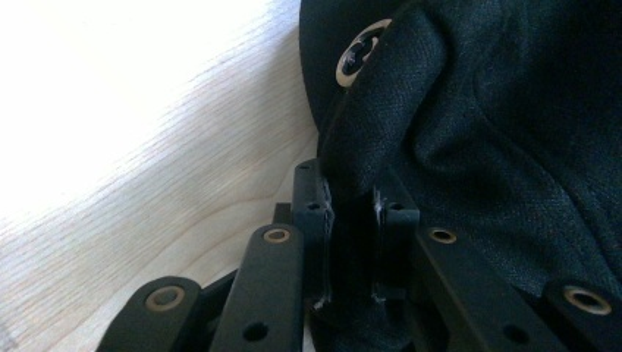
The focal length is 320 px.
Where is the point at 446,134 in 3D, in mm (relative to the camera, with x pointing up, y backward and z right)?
(15, -117, 50)

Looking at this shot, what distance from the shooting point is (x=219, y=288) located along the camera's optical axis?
0.07m

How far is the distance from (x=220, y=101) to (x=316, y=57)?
51 mm

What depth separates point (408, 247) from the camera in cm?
8.0

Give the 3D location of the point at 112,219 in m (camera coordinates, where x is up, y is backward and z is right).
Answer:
(-0.019, -0.138, -0.086)

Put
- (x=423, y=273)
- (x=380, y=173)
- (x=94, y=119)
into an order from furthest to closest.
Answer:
(x=94, y=119) > (x=380, y=173) > (x=423, y=273)

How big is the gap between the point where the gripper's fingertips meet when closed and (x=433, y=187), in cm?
3.9

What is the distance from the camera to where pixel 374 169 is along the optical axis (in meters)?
0.09

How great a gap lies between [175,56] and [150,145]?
4.4 cm

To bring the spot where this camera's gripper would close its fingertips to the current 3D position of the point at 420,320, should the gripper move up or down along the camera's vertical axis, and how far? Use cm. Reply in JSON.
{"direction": "down", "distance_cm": 2.7}

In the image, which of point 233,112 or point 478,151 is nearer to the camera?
point 478,151

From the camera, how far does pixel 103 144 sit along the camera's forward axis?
0.14 m

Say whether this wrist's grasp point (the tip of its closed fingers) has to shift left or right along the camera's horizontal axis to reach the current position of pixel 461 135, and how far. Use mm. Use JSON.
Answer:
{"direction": "right", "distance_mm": 46}

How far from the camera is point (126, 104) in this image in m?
0.14

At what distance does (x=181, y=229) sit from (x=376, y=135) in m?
0.10

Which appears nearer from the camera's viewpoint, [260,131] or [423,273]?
[423,273]

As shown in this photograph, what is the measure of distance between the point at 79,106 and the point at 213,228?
78 mm

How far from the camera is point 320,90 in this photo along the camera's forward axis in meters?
0.14

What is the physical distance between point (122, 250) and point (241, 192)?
0.188ft

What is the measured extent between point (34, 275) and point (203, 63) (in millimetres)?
115

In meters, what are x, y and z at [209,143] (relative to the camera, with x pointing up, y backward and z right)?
(0.016, -0.153, -0.048)

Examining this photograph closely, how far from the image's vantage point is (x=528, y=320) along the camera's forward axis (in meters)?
0.05

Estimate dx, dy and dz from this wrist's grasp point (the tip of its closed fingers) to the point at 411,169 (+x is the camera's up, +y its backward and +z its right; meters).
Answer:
(0.009, -0.011, 0.029)

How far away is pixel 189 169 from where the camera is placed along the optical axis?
14.9 centimetres

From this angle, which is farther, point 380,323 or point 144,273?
point 144,273

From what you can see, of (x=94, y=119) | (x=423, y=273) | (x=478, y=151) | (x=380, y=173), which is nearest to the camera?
(x=423, y=273)

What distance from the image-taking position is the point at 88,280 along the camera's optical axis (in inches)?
5.29
